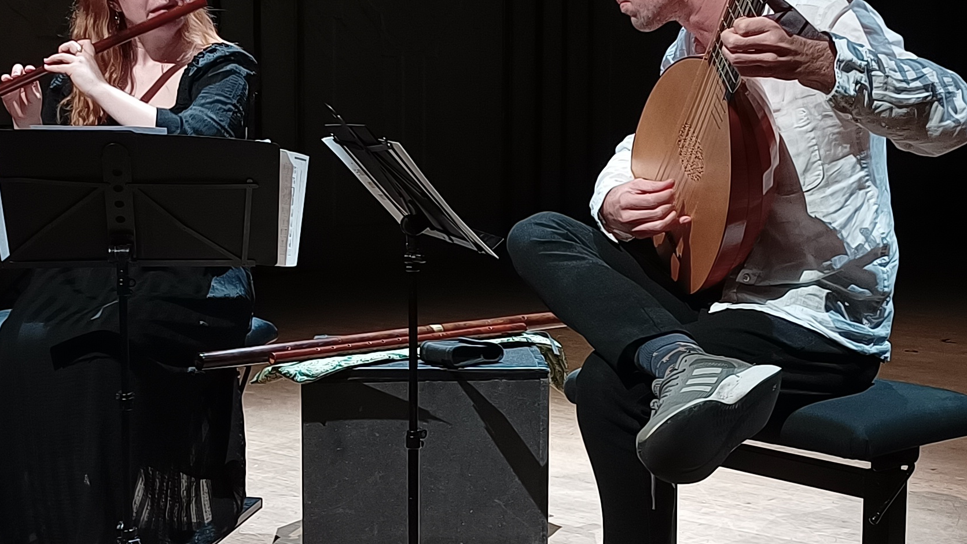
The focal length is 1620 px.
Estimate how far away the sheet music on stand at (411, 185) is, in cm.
217.8
